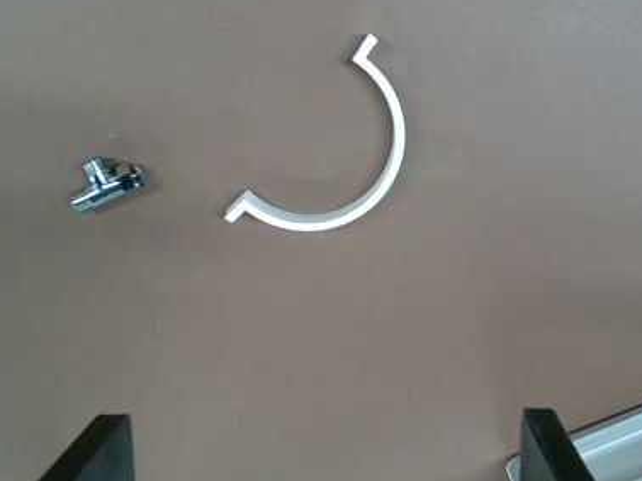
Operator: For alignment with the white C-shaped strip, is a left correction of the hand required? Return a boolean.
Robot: True
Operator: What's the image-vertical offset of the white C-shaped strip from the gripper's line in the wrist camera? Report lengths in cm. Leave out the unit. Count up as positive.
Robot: 0.6
